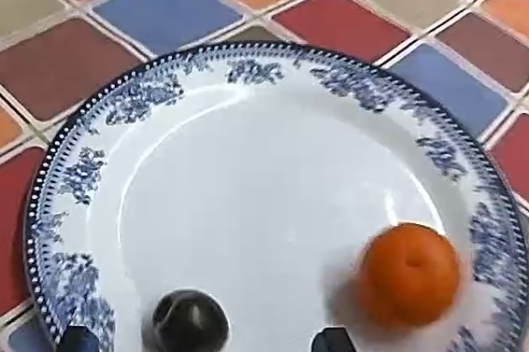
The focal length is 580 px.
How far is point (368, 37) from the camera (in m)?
0.330
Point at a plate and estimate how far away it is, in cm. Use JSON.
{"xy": [235, 171], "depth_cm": 25.5}
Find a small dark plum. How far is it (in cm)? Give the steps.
Position in the image: (188, 322)
Endpoints: (150, 323), (227, 323)
Apparent span = 227 - 150 = 77 px
Physical span ≈ 2.6 cm
Depth = focal length × physical span / apparent span = 580 × 2.6 / 77 = 19.6 cm
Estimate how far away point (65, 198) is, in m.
0.230
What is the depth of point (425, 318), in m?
0.197
